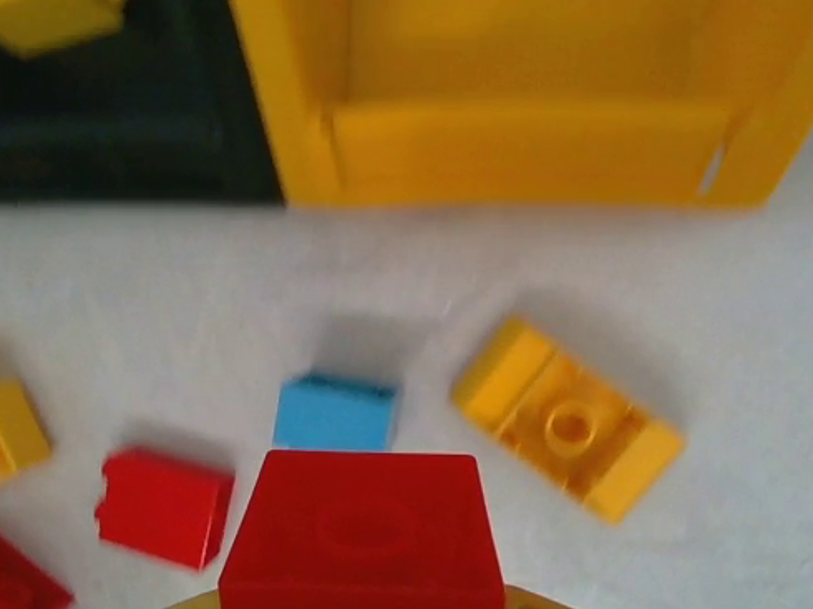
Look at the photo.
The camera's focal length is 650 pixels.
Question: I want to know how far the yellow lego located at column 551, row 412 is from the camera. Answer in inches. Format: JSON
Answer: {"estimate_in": 7.1}

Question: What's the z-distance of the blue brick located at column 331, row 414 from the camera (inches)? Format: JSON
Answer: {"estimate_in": 7.1}

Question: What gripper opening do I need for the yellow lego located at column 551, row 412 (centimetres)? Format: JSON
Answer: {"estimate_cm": 3.0}

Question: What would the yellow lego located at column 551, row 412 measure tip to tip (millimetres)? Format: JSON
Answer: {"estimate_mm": 59}

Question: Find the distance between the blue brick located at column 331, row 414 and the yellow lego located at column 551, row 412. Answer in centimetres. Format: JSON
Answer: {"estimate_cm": 6.1}

